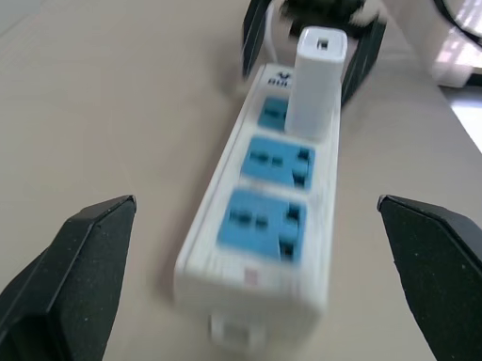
> Check whether the width of the charger is under 10 mm.
A. Yes B. No
B. No
> Find the depth of the charger.
A. 175 mm B. 94 mm
A. 175 mm
> Looking at this picture, how long is the charger?
A. 34 mm B. 55 mm
B. 55 mm
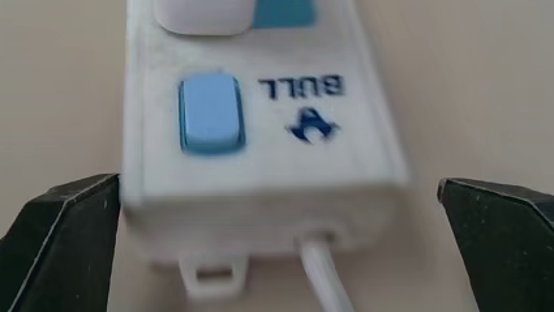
> Find the depth of the pale blue oblong button.
A. 63 mm B. 175 mm C. 105 mm
C. 105 mm
